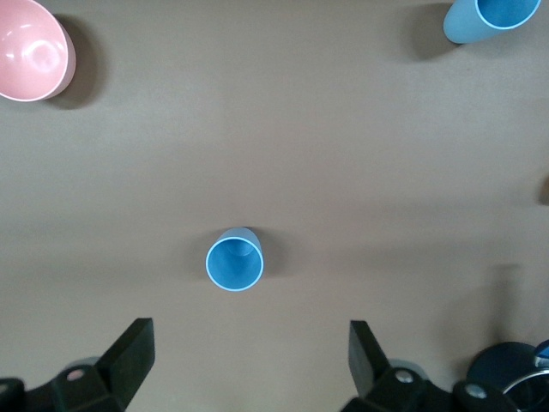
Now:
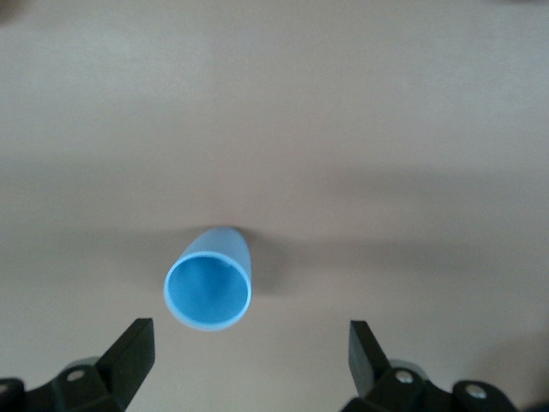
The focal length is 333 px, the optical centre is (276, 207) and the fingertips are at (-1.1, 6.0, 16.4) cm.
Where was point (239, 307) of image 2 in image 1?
[256, 275]
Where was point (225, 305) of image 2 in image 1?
[246, 275]
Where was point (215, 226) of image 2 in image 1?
[235, 227]
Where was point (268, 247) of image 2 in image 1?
[274, 240]
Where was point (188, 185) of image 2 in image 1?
[213, 200]
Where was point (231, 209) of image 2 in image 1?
[245, 215]
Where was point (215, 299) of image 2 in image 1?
[239, 274]
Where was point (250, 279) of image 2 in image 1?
[263, 259]
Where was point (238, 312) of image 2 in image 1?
[255, 279]
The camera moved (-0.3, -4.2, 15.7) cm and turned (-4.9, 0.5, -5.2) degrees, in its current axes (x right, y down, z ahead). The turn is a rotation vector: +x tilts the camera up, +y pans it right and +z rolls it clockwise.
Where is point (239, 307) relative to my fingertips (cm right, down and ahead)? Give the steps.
In image 1: (256, 275)
Lens distortion: small
Without the rotation = (256, 275) rotated by (4.9, -0.5, 5.2) degrees = (249, 244)
Disparity in y = 244 - 307 = -63 px
Pixels from centre = 244 - 207 = 37 px
Depth = (focal length * move down - pixels from centre * move ahead) / disparity = (333 * (-4.2) - 37 * 15.7) / (-63) = (-1398.6 - 580.9) / (-63) = -1979.5 / (-63) = 31.4 cm
Right of the camera = (x - centre x) * depth / focal length = (239 - 276) * 31.4 / 333 = -3.5 cm
Down from the camera = (y - centre y) * depth / focal length = (307 - 207) * 31.4 / 333 = 9.4 cm
Offset = (right, down, depth) - fingertips = (-3.5, 9.4, 31.4) - (-1.1, 6.0, 16.4) = (-2.4, 3.4, 15.0) cm
Between the fingers? no
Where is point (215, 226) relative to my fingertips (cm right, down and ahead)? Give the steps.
In image 1: (235, 227)
Lens distortion: small
Without the rotation = (235, 227) rotated by (4.9, -0.5, 5.2) degrees = (232, 195)
Disparity in y = 195 - 226 = -31 px
Pixels from centre = 195 - 207 = -12 px
Depth = (focal length * move down - pixels from centre * move ahead) / disparity = (333 * (-4.2) - (-12) * 15.7) / (-31) = (-1398.6 - (-188.4)) / (-31) = -1210.2 / (-31) = 39.0 cm
Right of the camera = (x - centre x) * depth / focal length = (215 - 276) * 39.0 / 333 = -7.1 cm
Down from the camera = (y - centre y) * depth / focal length = (226 - 207) * 39.0 / 333 = 2.2 cm
Offset = (right, down, depth) - fingertips = (-7.1, 2.2, 39.0) - (-1.1, 6.0, 16.4) = (-6.0, -3.8, 22.6) cm
Between the fingers? no
